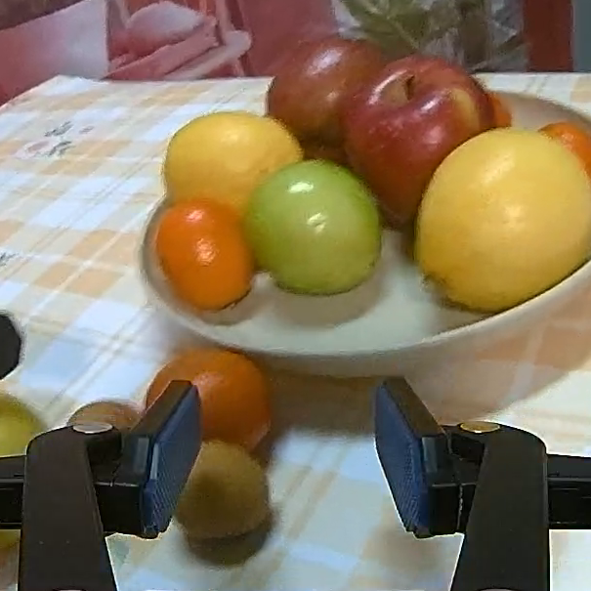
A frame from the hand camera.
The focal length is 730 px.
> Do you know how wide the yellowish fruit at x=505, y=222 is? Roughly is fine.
Somewhere near 0.06 m.
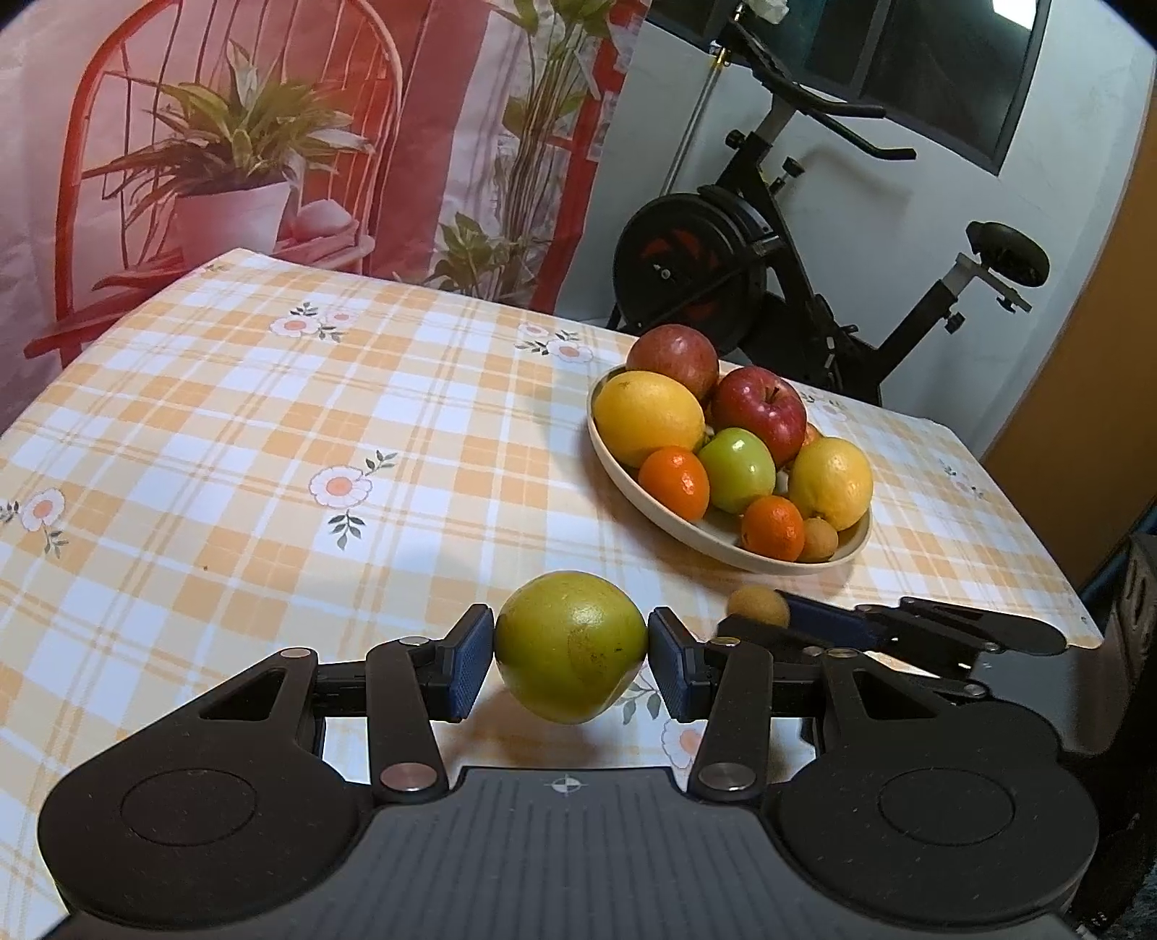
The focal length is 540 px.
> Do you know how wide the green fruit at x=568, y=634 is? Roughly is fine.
Somewhere near 0.04 m.
